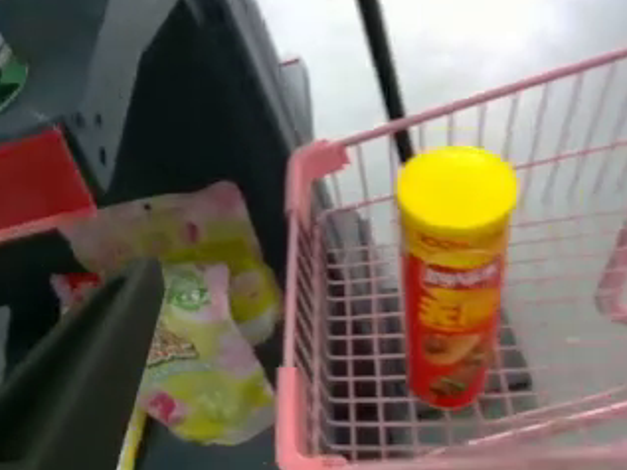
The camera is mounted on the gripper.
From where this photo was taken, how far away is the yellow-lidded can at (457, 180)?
14.4 inches
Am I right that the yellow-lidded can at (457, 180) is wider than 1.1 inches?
yep
